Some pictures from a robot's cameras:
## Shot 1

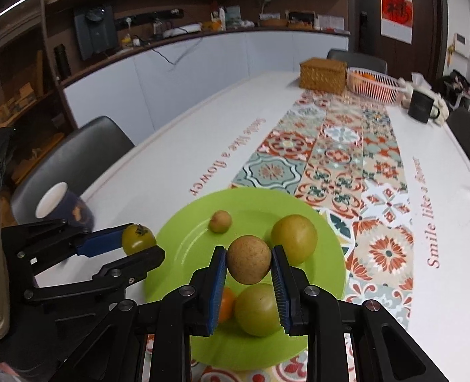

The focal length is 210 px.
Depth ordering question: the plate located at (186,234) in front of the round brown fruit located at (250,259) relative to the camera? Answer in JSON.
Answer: {"value": false}
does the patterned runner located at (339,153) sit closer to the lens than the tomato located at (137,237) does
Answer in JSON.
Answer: {"value": false}
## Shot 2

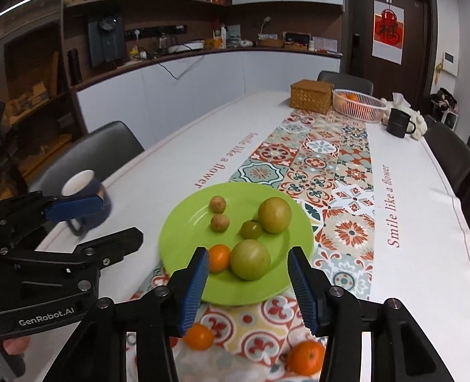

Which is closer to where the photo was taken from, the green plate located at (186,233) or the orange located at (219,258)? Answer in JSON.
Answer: {"value": "orange"}
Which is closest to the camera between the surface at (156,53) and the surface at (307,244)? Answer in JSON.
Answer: {"value": "surface at (307,244)"}
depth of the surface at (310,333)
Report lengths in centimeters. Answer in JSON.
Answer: {"value_cm": 18.1}
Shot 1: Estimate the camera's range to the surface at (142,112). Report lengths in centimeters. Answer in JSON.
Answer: {"value_cm": 94.6}
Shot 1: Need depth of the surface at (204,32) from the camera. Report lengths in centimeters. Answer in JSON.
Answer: {"value_cm": 108.5}
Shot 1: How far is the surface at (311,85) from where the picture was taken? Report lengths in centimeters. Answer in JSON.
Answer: {"value_cm": 61.5}
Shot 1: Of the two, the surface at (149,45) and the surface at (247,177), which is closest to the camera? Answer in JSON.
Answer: {"value": "surface at (247,177)"}
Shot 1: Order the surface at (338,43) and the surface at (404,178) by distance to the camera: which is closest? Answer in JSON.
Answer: {"value": "surface at (404,178)"}
